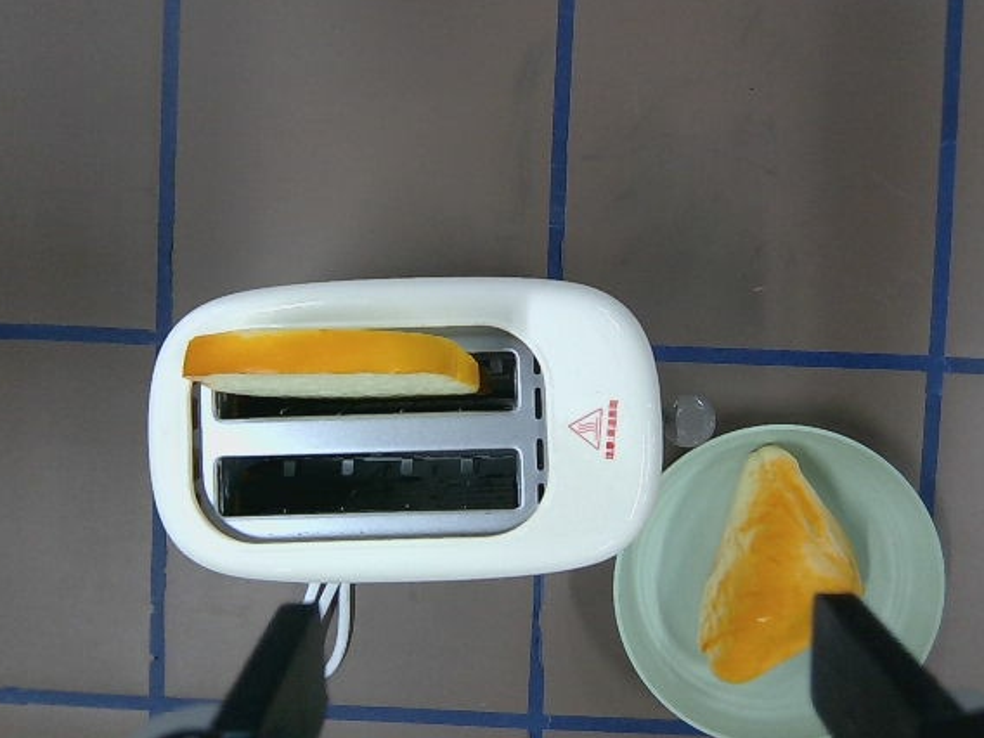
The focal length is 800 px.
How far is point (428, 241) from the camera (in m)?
0.505
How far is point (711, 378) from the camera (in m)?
0.507
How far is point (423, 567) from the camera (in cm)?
34.4
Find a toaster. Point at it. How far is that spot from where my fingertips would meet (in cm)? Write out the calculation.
Where the fingertips would meet: pixel (563, 619), depth ≈ 16.0 cm
Toaster: pixel (527, 475), depth ≈ 34.6 cm
Forward = object depth - fingertip depth = 34.6 - 16.0 = 18.6 cm
Right of the fingertips ≈ -0.3 cm
Down from the fingertips ≈ 0.8 cm
Distance = sqrt(forward^2 + right^2 + down^2) = sqrt(18.6^2 + (-0.3)^2 + 0.8^2) = 18.6 cm
